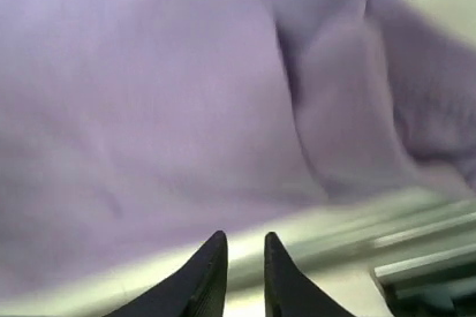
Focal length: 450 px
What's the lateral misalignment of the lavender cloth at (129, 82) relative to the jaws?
Left 4.6 cm.
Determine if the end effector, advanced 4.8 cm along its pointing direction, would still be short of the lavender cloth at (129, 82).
Yes.
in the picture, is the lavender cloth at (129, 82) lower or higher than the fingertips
Higher.
